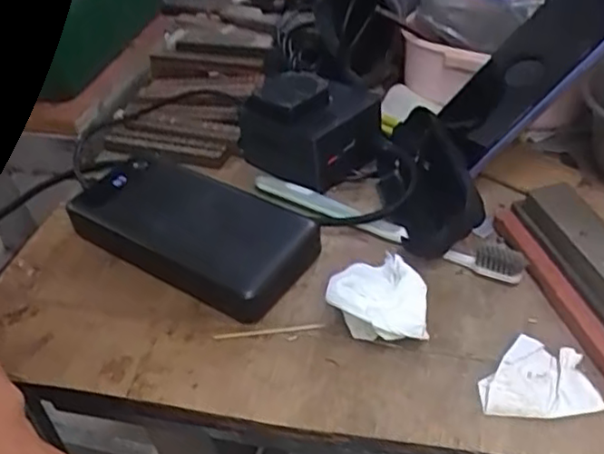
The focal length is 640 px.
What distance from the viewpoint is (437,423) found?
0.986ft

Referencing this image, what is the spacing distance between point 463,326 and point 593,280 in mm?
71

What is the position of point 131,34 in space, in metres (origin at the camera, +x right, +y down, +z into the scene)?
(-0.194, -0.220, 0.733)

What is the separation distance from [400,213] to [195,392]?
16.5 centimetres

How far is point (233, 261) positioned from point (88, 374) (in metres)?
0.096

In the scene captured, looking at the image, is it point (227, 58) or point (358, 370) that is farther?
point (227, 58)

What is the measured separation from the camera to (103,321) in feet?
1.195

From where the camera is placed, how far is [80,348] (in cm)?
35.2

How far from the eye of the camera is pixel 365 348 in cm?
34.1

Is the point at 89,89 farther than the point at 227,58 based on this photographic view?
Yes

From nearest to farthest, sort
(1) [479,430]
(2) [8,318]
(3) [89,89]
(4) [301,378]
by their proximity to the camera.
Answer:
(1) [479,430] < (4) [301,378] < (2) [8,318] < (3) [89,89]

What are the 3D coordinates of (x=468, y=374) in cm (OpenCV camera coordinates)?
(8.3, 7.3, 32.0)

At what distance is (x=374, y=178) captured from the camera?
440mm

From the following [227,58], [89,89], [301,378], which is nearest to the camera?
[301,378]

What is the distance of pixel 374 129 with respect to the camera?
1.451ft

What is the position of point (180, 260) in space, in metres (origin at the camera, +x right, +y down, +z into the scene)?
(-0.070, 0.019, 0.372)

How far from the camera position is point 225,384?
1.070 ft

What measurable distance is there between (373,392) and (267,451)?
0.097 m

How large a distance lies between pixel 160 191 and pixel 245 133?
7.7cm

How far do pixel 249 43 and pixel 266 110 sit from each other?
17.8 cm

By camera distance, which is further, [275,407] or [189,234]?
[189,234]

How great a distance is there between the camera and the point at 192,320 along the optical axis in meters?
0.360

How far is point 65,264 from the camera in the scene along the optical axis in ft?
1.331
